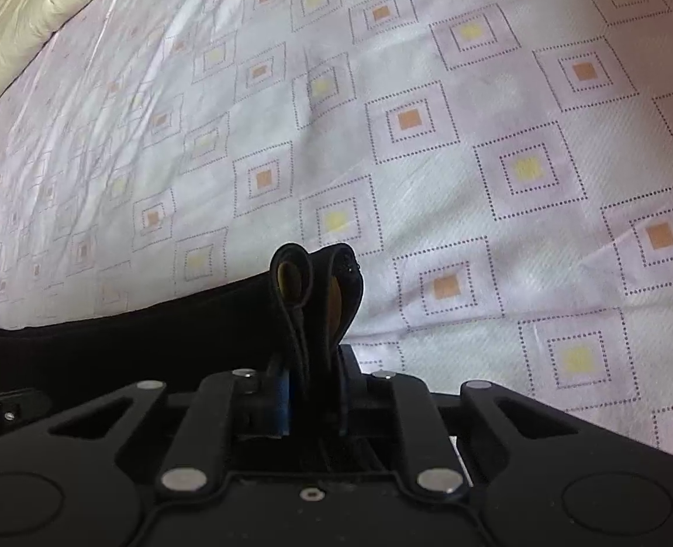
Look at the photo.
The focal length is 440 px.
Estimate the distance from the camera to point <630, 86>. Answer in inches. Reply in plain English.
Looks like 5.8 inches.

Is the pale pink sheet seen at <507, 112> more in the foreground than the puffy cream quilt seen at <28, 11>?
yes

In this image, which is closer: point <209, 409> or point <493, 117>? Reply in plain English.
Should be point <209, 409>.

What is the distance between the pale pink sheet seen at <507, 112> and point <213, 395>, measured point to point in inches? Reply in plain English.
6.5 inches

Tell me the distance from the camera to point <603, 254>. Answer in inches. Reply in plain English.
Its depth is about 5.6 inches.

